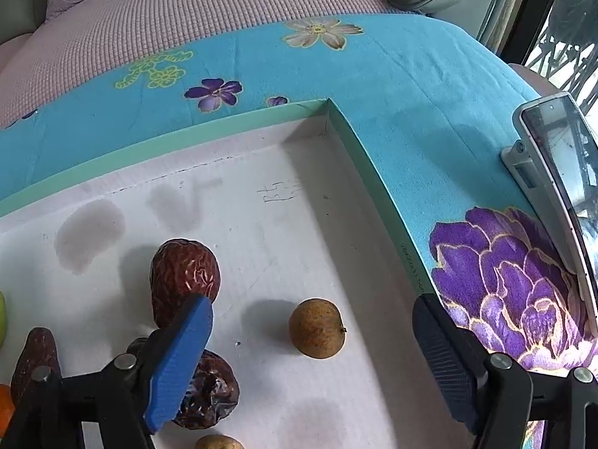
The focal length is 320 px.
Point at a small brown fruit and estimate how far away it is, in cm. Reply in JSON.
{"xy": [315, 324], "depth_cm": 12.3}
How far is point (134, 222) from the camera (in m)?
0.171
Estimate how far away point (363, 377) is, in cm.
13.2
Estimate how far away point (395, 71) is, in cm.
25.1
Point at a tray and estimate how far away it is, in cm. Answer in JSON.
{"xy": [352, 440], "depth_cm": 11.7}
